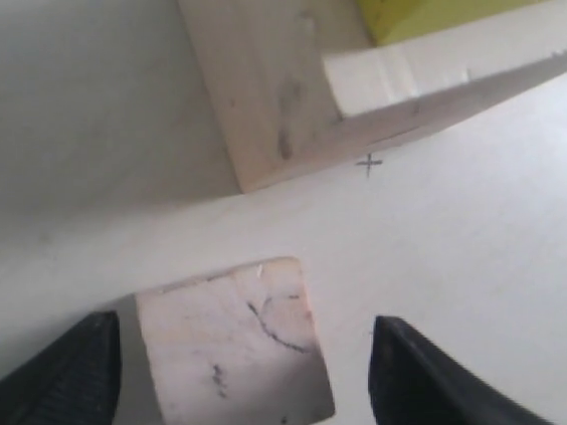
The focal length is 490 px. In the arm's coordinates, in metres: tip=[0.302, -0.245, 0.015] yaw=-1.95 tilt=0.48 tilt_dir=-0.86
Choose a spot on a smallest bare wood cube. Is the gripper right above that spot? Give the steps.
Smallest bare wood cube: at (227, 356)
Going straight down, the gripper lands at: (253, 350)
Gap right in the picture ≈ -0.008 m
Gap up in the picture ≈ 0.000 m
Picture right, in the arm's axes = (cos(yaw), sin(yaw)) = (cos(-1.95), sin(-1.95)) = (-0.370, -0.929)
Picture up, in the arm's axes = (-sin(yaw), cos(yaw)) = (0.929, -0.370)
Move = gap right · picture right + gap up · picture up = -0.008 · (-0.370, -0.929) + 0.000 · (0.929, -0.370) = (0.003, 0.007) m
Goal = tip + move = (0.302, -0.245) + (0.003, 0.007) = (0.305, -0.238) m
Distance to move = √(0.003² + 0.007²) = 0.008 m
Lined up (within 0.02 m)? 0.008 < 0.02, so yes
